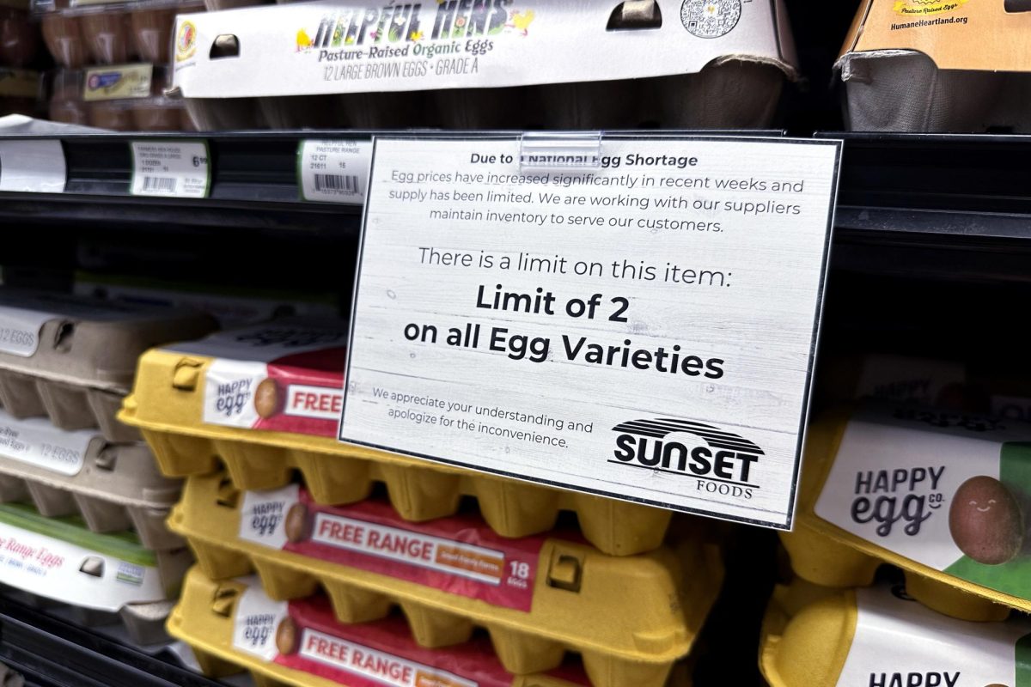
Looking at the white sign located at (596, 316), how wide is it? About 19 centimetres.
How long do you think the cardboard egg case box located at (295, 428) is? About 31 centimetres.
Camera-wise, the white sign located at (596, 316) or the cardboard egg case box located at (295, 428), which is closer? The white sign.
How big is the plastic sign holder clip located at (560, 150) along its longest side? About 3 centimetres.
